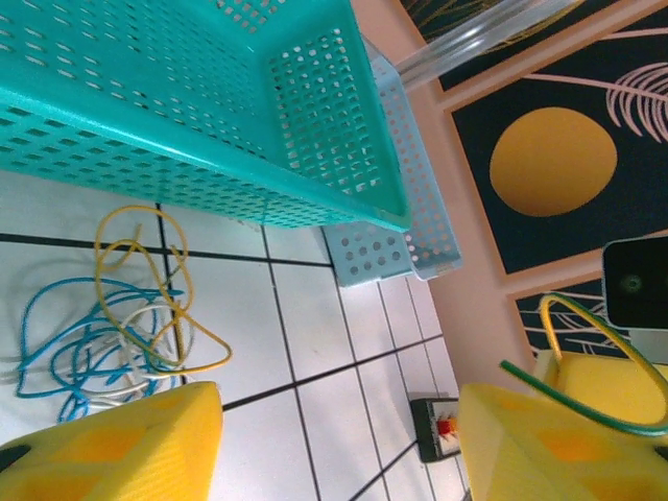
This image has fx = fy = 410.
point (350, 186) → point (396, 128) length (centimeters)	26.1
depth to point (484, 130) (centimeters)	71.4
distance from camera to point (222, 443) (centimeters)	24.5
d(point (222, 443), point (510, 127)) (centimeters)	66.2
point (510, 127) camera range (centimeters)	69.1
depth of point (483, 379) (centimeters)	68.0
depth reading for point (350, 186) (centimeters)	36.1
farther item, point (396, 128) vs point (233, 343)	point (396, 128)
